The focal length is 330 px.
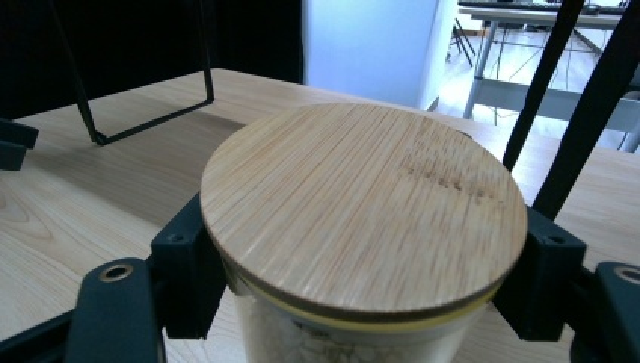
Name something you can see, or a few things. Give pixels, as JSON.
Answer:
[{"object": "lid", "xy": [363, 204]}]

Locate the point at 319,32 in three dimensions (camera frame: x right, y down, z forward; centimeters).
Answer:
(0.3, -84.8, 187.8)

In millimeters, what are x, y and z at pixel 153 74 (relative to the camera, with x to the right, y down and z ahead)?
(-705, -450, 1391)

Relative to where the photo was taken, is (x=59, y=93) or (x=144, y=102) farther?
(x=59, y=93)

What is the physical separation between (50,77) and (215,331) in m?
1.287

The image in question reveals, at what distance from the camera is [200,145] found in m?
0.419

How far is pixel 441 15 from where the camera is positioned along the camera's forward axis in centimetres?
174.1

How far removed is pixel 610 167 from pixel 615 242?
7.24 inches

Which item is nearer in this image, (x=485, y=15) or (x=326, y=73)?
(x=485, y=15)

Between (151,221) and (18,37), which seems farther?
(18,37)

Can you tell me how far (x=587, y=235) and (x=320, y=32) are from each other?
182.7 centimetres

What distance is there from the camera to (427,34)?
5.473 feet

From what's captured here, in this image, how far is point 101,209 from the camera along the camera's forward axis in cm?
30.0

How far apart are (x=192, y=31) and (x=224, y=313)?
1.580m

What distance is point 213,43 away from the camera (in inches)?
61.07

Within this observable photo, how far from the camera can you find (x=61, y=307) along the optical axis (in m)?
0.213

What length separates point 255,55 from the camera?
5.460ft

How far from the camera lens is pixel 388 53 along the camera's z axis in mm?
1791
